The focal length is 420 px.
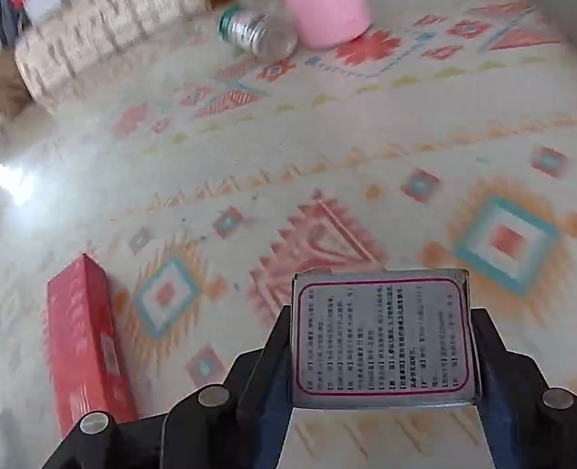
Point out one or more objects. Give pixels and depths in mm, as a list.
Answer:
- bottle [253,32]: 337 mm

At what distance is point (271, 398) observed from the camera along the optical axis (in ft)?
0.28

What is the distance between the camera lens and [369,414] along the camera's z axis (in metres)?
0.15

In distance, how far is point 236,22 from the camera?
1.186 feet

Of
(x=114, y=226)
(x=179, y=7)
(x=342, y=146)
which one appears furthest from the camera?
(x=179, y=7)

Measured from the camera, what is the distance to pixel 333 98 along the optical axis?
0.933 ft

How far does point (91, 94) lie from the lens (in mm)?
521

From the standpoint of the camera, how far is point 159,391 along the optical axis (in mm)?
197

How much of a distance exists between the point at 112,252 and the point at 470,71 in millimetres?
281

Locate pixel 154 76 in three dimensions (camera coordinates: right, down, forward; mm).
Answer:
(-166, -180, 452)

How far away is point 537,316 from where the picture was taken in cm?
14.6

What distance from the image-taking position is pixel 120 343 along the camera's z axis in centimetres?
22.6

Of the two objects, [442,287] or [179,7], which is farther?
[179,7]

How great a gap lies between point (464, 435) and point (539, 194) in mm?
122

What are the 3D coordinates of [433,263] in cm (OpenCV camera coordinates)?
(6.5, 1.4, 18.0)

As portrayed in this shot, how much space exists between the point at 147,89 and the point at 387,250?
35.9 centimetres

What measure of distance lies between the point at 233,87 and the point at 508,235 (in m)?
0.27

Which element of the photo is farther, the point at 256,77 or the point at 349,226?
the point at 256,77
